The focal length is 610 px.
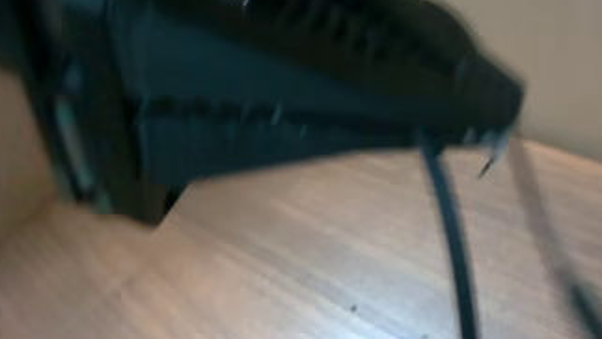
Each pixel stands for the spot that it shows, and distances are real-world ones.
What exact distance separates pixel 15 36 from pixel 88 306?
57.5cm

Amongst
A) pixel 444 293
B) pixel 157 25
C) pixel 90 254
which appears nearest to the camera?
pixel 157 25

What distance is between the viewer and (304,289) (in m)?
0.546

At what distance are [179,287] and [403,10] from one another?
524 mm

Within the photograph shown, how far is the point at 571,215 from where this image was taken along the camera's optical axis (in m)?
0.492

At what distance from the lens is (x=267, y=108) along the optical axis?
12.6cm

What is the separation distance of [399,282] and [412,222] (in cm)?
6.9

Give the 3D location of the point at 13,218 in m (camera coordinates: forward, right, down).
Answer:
(0.824, -0.374, 0.066)

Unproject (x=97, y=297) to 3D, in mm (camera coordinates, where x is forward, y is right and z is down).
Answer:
(655, -213, 136)

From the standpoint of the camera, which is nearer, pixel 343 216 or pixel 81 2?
pixel 81 2

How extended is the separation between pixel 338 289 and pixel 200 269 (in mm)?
164

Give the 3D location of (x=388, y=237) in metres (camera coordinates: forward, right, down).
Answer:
(0.556, 0.082, 0.064)

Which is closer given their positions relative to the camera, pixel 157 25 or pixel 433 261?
pixel 157 25

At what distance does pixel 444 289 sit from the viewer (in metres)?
0.485

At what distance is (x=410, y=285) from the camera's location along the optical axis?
50.2 centimetres

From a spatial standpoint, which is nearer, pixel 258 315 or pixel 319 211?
pixel 258 315

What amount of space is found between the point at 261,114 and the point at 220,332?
0.454 metres

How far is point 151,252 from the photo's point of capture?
2.226 ft

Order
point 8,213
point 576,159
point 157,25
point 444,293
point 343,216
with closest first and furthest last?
point 157,25, point 444,293, point 576,159, point 343,216, point 8,213

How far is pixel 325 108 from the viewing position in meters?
0.122

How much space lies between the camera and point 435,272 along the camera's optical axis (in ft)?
1.648

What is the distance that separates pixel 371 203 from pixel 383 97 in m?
0.484

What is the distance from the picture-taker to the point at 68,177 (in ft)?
0.509
